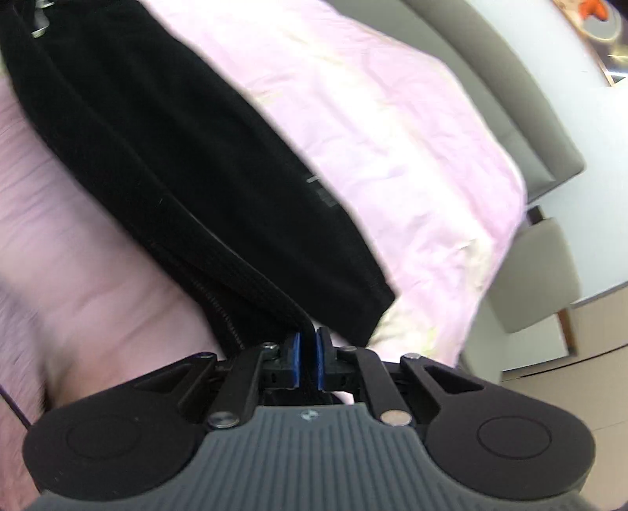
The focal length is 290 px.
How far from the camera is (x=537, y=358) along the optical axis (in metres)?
1.136

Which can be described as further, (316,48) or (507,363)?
(507,363)

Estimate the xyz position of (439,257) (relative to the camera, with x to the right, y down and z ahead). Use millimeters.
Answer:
(276, -17, 585)

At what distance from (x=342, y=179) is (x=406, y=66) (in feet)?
2.258

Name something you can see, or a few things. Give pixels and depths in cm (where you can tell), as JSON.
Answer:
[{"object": "fluffy pink sleeve", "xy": [59, 256]}, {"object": "grey chair", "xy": [542, 271], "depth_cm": 88.2}, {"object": "pants", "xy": [165, 157]}]

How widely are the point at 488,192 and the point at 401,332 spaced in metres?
0.635

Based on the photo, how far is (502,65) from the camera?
2.696ft

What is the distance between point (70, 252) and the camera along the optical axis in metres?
0.214

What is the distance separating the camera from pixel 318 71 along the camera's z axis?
595 millimetres

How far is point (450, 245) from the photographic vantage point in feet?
2.049

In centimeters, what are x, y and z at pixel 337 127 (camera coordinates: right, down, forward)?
(5.5, -27.8, 54.6)

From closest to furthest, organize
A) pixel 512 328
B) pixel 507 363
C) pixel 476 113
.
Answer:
pixel 476 113 < pixel 512 328 < pixel 507 363

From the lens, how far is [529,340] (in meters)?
1.121

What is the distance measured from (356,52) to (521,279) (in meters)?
1.024

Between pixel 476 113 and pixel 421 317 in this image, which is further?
pixel 476 113

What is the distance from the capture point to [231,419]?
0.188ft

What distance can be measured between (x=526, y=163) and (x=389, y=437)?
136.9 cm

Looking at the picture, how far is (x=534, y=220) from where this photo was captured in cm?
112.6
